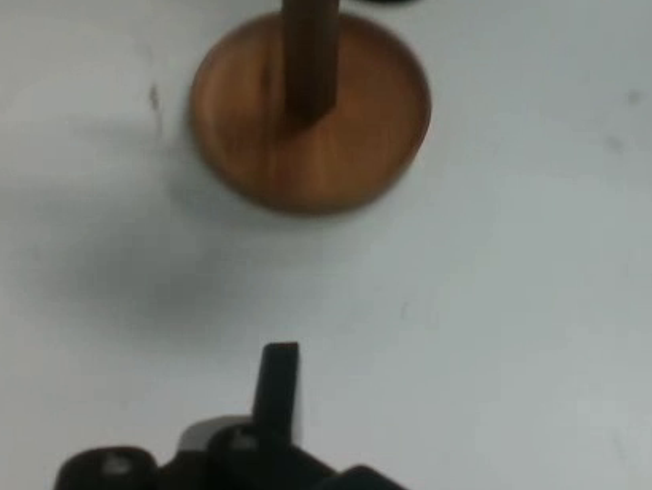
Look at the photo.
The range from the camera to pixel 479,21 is 26 inches.
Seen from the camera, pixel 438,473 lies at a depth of 20 inches.
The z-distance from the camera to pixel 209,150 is 23 inches.
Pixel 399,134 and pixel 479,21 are 5 inches apart.
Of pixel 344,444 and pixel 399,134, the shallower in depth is pixel 344,444.
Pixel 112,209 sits 23 inches from the camera.
